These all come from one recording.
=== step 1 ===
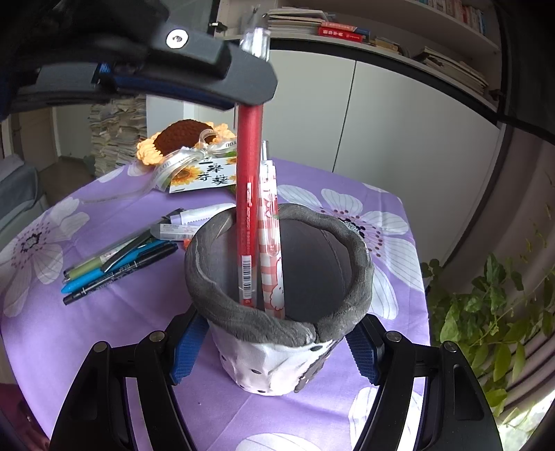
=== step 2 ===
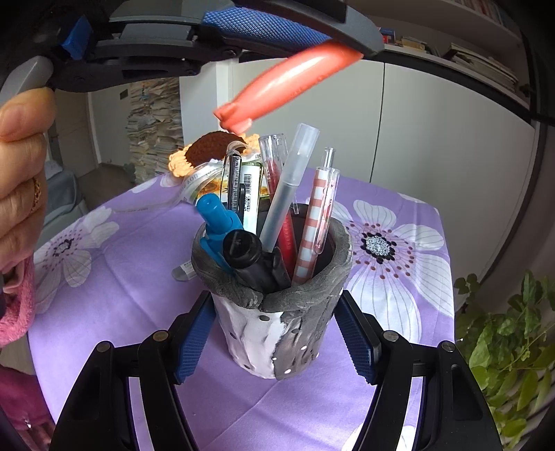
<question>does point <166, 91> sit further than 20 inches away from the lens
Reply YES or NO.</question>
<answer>YES</answer>
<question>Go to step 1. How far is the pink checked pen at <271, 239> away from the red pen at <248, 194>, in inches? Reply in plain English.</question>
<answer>Approximately 0.8 inches.</answer>
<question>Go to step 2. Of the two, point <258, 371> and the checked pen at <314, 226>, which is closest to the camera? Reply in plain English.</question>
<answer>The checked pen at <314, 226> is closest.</answer>
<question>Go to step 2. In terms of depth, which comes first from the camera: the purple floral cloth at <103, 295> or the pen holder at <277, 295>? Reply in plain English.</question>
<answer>That would be the pen holder.</answer>
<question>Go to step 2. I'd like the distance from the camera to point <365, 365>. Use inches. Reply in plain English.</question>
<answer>2.6 inches, roughly.</answer>
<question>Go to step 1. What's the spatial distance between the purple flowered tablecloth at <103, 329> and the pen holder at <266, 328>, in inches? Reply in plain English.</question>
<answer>About 6.1 inches.</answer>
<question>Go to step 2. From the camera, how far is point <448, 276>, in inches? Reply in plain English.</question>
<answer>Close to 7.6 inches.</answer>
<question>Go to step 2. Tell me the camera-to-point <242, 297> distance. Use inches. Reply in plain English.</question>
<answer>Close to 2.7 inches.</answer>
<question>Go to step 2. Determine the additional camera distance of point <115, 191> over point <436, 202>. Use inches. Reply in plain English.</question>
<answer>45.0 inches farther.</answer>
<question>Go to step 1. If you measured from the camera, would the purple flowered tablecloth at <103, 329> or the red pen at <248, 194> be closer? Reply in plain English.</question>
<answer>The red pen, I think.</answer>
